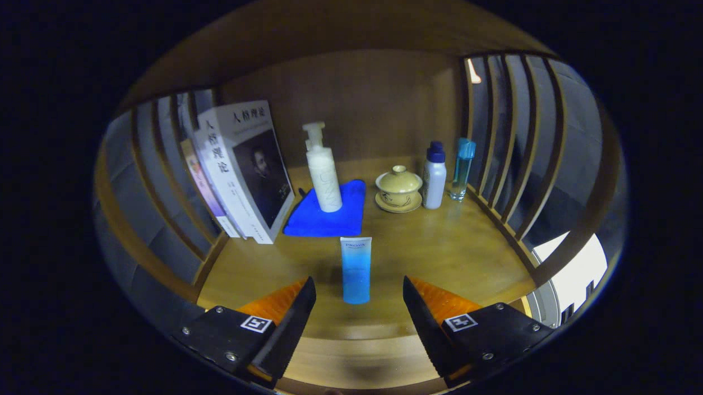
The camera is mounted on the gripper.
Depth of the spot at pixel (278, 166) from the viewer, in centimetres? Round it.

Roughly 35 centimetres

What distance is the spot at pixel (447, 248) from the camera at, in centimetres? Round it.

Roughly 24 centimetres

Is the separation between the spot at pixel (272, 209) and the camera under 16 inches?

Yes

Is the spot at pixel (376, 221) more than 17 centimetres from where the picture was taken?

Yes

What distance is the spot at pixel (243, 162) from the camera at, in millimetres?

Roughly 231 millimetres

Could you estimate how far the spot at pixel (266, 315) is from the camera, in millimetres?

Roughly 75 millimetres

